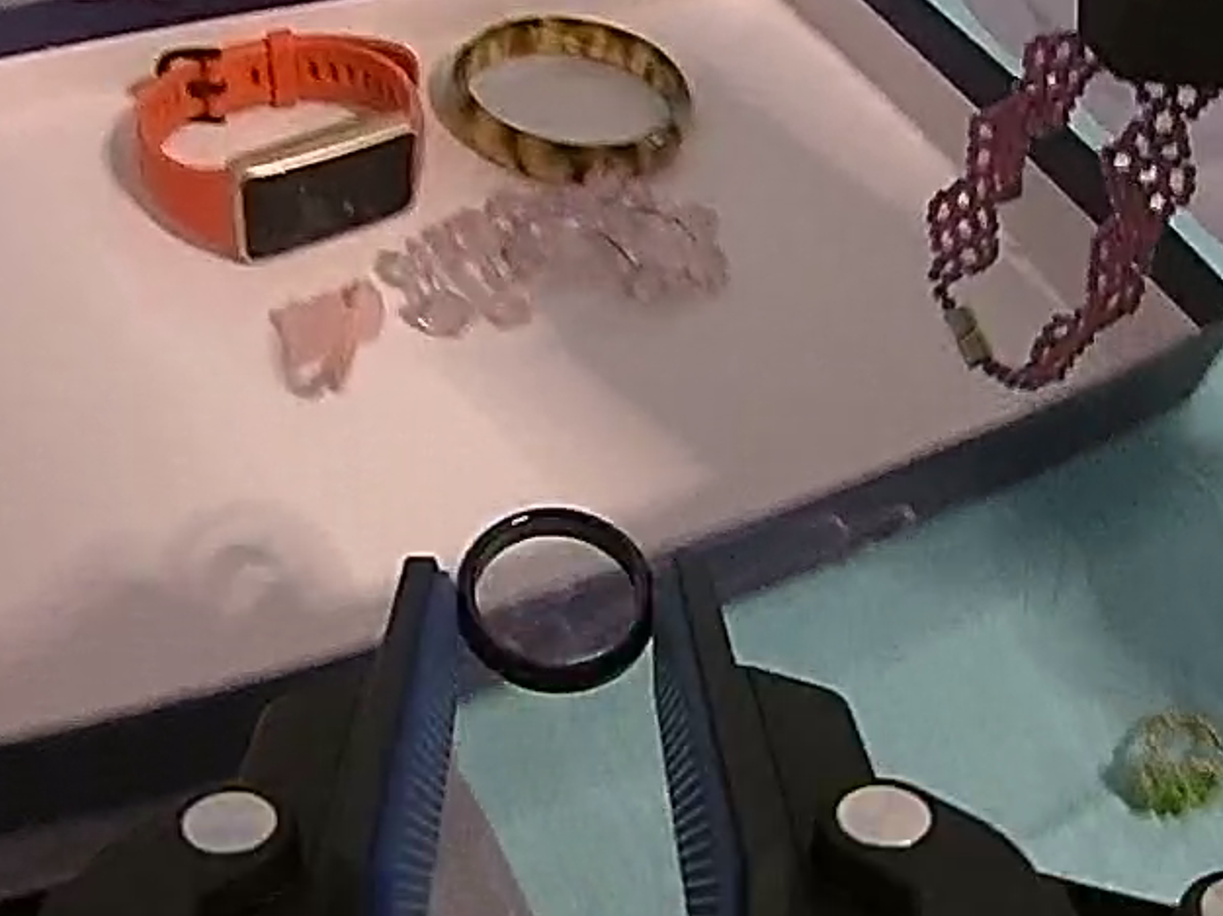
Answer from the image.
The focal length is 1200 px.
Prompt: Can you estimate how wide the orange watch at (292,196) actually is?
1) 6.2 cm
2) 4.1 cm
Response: 1

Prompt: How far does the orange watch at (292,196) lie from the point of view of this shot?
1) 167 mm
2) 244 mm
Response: 2

